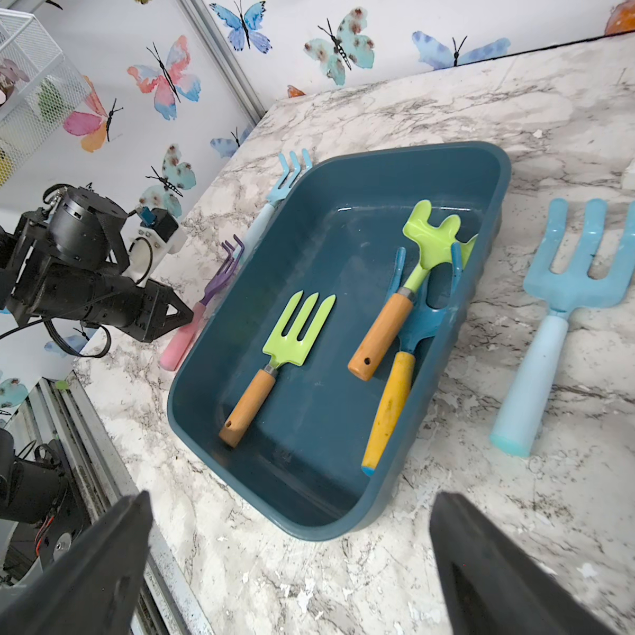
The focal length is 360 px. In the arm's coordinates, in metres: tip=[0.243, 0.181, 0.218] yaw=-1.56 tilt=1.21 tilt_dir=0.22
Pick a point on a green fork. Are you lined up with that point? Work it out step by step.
Green fork: at (298, 329)
Spot straight below the gripper: (440, 587)
Offset right in the picture ≈ -0.094 m
Offset up in the picture ≈ 0.227 m
Picture right, in the arm's axes = (cos(yaw), sin(yaw)) = (cos(-1.56), sin(-1.56)) = (0.011, -1.000)
Picture up, in the arm's axes = (-sin(yaw), cos(yaw)) = (1.000, 0.011)
Move = offset right × picture right + offset up × picture up = -0.094 × (0.011, -1.000) + 0.227 × (1.000, 0.011) = (0.226, 0.096) m
Goal = tip + move = (0.243, 0.181) + (0.226, 0.096) = (0.469, 0.277) m
Distance to move = √(0.226² + 0.096²) = 0.246 m
Lined up (within 0.02 m)? 0.246 ≥ 0.02, so no
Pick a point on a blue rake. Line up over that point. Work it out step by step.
Blue rake: at (425, 324)
Spot straight below the gripper: (440, 587)
Offset right in the picture ≈ 0.038 m (as if seen from straight overhead; perspective puts the point's pixel left of the landing spot)
Offset up in the picture ≈ 0.182 m
Picture right, in the arm's axes = (cos(yaw), sin(yaw)) = (cos(-1.56), sin(-1.56)) = (0.011, -1.000)
Picture up, in the arm's axes = (-sin(yaw), cos(yaw)) = (1.000, 0.011)
Move = offset right × picture right + offset up × picture up = 0.038 × (0.011, -1.000) + 0.182 × (1.000, 0.011) = (0.182, -0.036) m
Goal = tip + move = (0.243, 0.181) + (0.182, -0.036) = (0.425, 0.145) m
Distance to move = √(0.182² + (-0.036)²) = 0.186 m
Lined up already (within 0.02 m)? 0.186 ≥ 0.02, so no
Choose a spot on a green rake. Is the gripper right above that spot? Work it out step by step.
Green rake: at (427, 231)
Spot straight below the gripper: (440, 587)
Offset right in the picture ≈ 0.066 m (as if seen from straight overhead; perspective puts the point's pixel left of the landing spot)
Offset up in the picture ≈ 0.251 m
Picture right, in the arm's axes = (cos(yaw), sin(yaw)) = (cos(-1.56), sin(-1.56)) = (0.011, -1.000)
Picture up, in the arm's axes = (-sin(yaw), cos(yaw)) = (1.000, 0.011)
Move = offset right × picture right + offset up × picture up = 0.066 × (0.011, -1.000) + 0.251 × (1.000, 0.011) = (0.252, -0.063) m
Goal = tip + move = (0.243, 0.181) + (0.252, -0.063) = (0.495, 0.118) m
Distance to move = √(0.252² + (-0.063)²) = 0.260 m
Lined up (within 0.02 m)? 0.260 ≥ 0.02, so no
